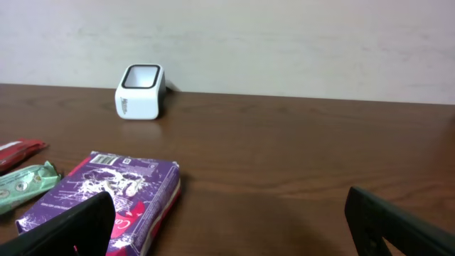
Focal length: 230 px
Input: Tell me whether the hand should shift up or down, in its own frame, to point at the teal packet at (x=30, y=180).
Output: Shift down.
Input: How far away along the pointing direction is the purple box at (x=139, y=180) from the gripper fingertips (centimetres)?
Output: 13.3 centimetres more.
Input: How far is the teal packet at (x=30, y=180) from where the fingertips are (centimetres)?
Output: Close to 31.7 centimetres.
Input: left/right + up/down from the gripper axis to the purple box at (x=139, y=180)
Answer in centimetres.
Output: You'd move 9.5 centimetres to the left and 8.8 centimetres down.
